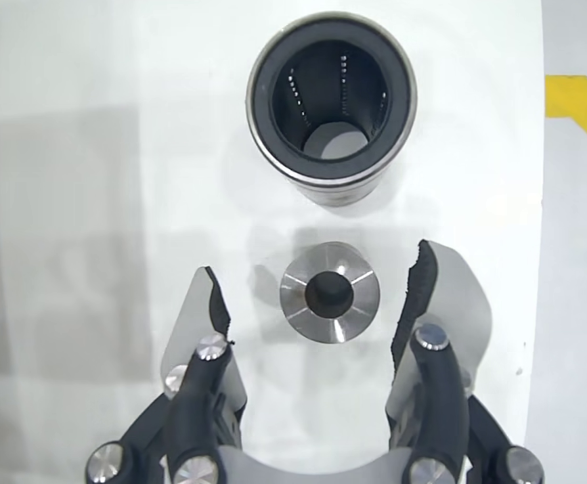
Please compute the straight-line distance between the bigger sleeve at (331, 122) and the bench at (83, 128). (Unit: centimetres) No need to be exact. Don't use digits.
Fourteen centimetres.
The small metal cone at (328, 294) from point (142, 97), distance? (Unit: centimetres) No need to be exact. Don't use digits.
Fifteen centimetres.
Could you tell me how far apart point (524, 400) and point (513, 355) really are? (Unit: centimetres) No need to be exact. Don't use digits.
Three centimetres.
Which one is deeper in the image, the bench at (83, 128) or the small metal cone at (328, 294)?
The bench.
Which one's further back, point (524, 400) or point (181, 8)?
Point (181, 8).
What's the camera's distance to the bigger sleeve at (331, 122)? (Unit: centimetres) No need to be exact. Don't use digits.
Sixteen centimetres.
